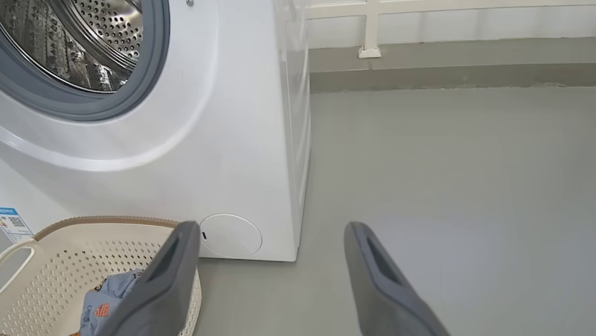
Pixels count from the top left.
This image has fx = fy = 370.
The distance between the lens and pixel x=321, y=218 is 72cm.
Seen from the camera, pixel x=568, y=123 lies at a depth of 94cm.
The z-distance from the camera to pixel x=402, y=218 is 71cm.
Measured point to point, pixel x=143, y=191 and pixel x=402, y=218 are 46cm apart.
